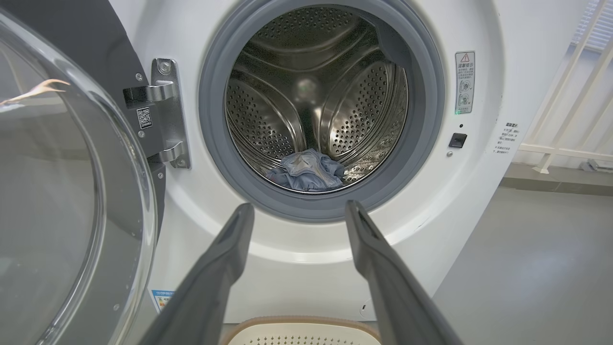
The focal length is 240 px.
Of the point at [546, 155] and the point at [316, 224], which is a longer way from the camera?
the point at [546, 155]

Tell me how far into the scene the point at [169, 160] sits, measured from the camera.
approximately 0.283 metres

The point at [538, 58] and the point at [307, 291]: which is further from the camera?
the point at [307, 291]

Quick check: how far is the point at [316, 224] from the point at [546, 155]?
approximately 1.423 metres

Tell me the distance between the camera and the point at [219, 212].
approximately 0.351 metres

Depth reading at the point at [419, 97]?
approximately 0.313 metres

